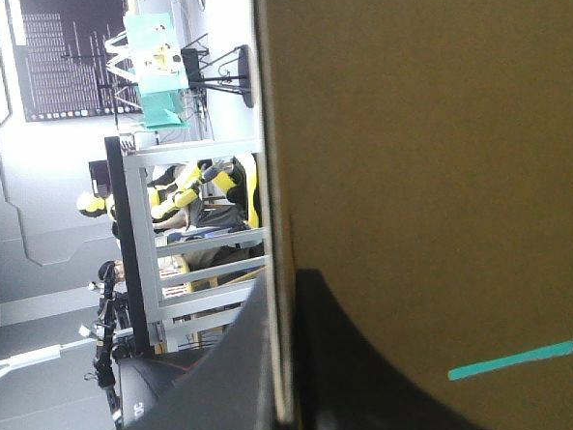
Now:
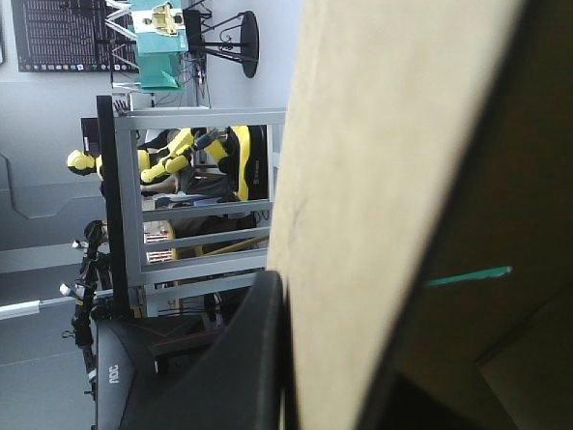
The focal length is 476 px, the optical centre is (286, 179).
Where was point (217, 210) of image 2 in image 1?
[229, 240]
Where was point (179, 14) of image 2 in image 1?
[177, 53]
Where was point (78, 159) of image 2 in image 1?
[89, 202]
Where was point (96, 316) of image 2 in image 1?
[117, 355]
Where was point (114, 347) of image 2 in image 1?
[137, 385]
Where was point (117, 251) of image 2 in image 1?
[134, 289]
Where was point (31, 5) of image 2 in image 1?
[33, 58]
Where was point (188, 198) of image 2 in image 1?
[199, 231]
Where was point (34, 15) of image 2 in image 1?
[37, 68]
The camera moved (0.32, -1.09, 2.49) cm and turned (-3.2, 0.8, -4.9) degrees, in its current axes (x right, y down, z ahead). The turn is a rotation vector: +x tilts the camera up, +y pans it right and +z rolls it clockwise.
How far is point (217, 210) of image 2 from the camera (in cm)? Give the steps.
Same point in image 1: (229, 240)
Lens distortion: small
Without the rotation = (229, 240) rotated by (3.2, -0.8, 4.9) degrees = (219, 208)
Disparity in x = 219 - 217 = 2 px, too small to triangulate
Depth: about 294.3 cm
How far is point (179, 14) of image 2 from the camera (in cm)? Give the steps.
Same point in image 1: (177, 53)
Lens distortion: small
Without the rotation = (177, 53) rotated by (3.2, -0.8, 4.9) degrees = (181, 14)
Disparity in x = 181 - 179 = 2 px, too small to triangulate
Depth: about 336.9 cm
